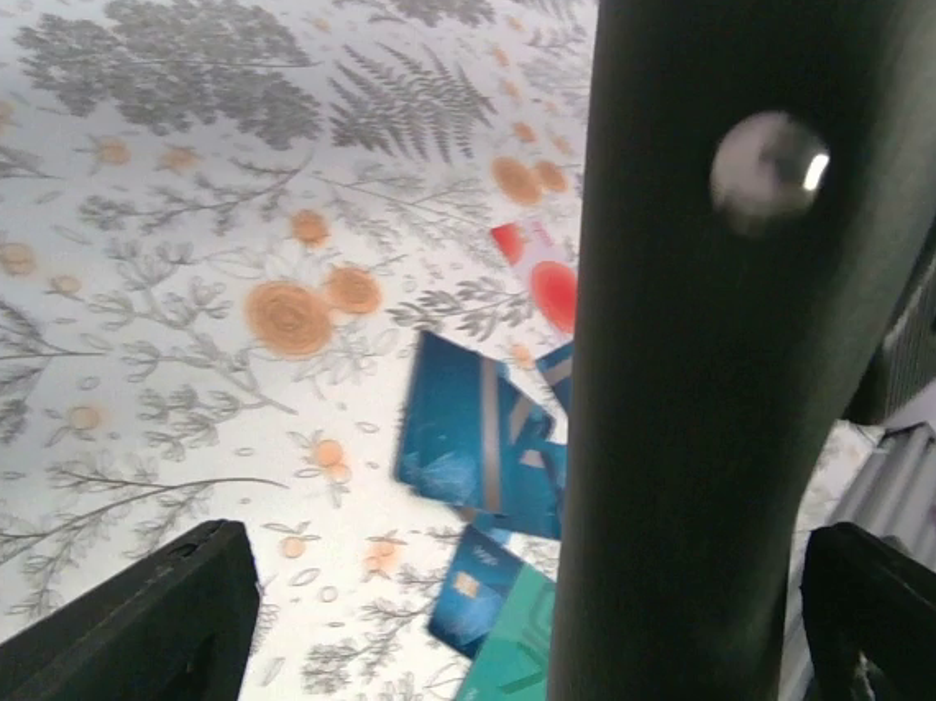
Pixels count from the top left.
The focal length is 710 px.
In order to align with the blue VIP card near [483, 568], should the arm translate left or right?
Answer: left
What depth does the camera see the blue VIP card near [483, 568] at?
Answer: 0.323 metres
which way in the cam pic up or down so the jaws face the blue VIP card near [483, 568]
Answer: down
